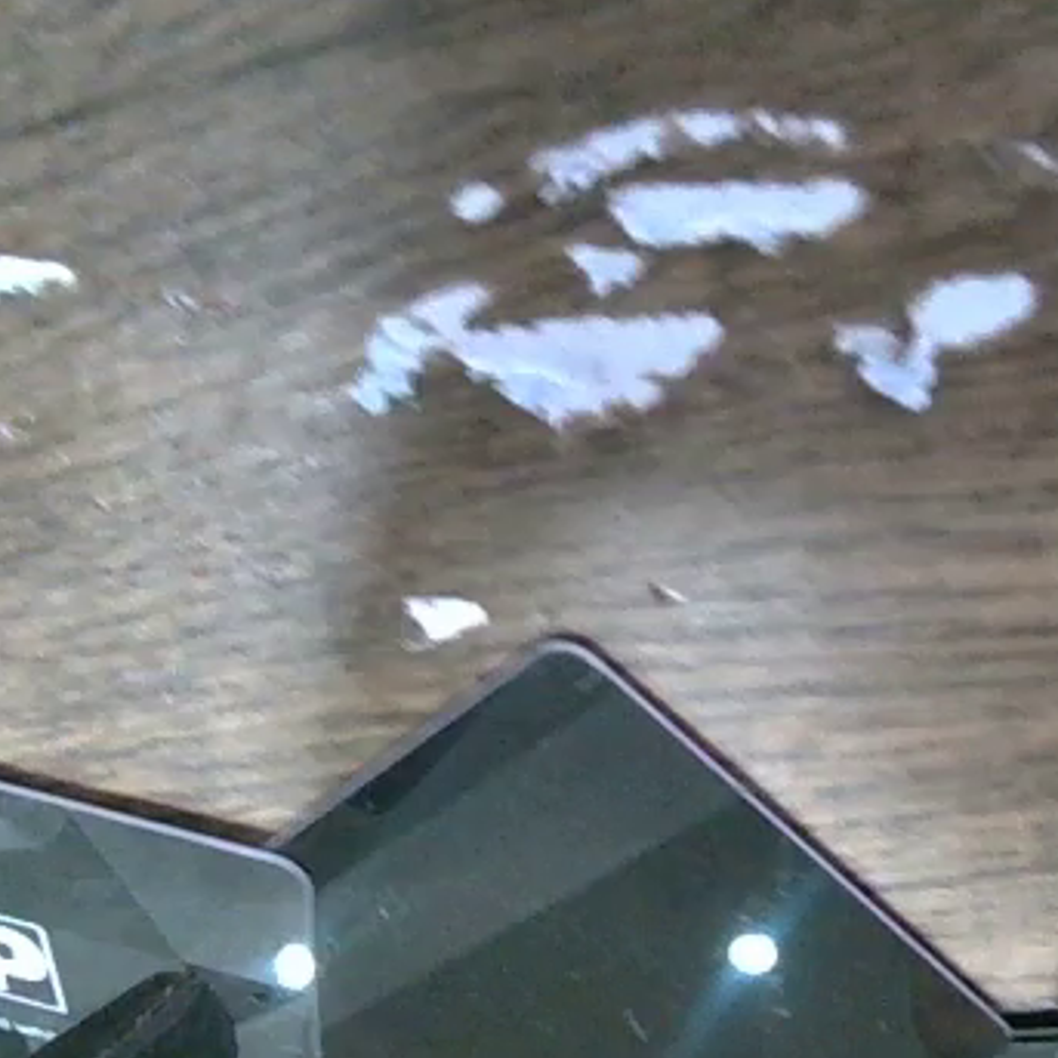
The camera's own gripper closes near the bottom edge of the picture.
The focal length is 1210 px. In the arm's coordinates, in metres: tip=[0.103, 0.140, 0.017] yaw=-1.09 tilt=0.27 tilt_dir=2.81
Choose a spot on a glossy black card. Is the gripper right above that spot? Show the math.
Glossy black card: at (606, 976)
Going straight down, the gripper lands at: (673, 946)
Offset right in the image ≈ -0.006 m
Offset up in the image ≈ -0.006 m
Image right, in the arm's axes = (cos(yaw), sin(yaw)) = (cos(-1.09), sin(-1.09)) = (0.462, -0.887)
Image up, in the arm's axes = (-sin(yaw), cos(yaw)) = (0.887, 0.462)
Move = offset right × image right + offset up × image up = -0.006 × (0.462, -0.887) + (-0.006) × (0.887, 0.462) = (-0.008, 0.003) m
Target = tip + move = (0.103, 0.140) + (-0.008, 0.003) = (0.095, 0.143) m
Distance to move = √((-0.008)² + 0.003²) = 0.009 m
Lined up (within 0.02 m)? 0.009 < 0.02, so yes
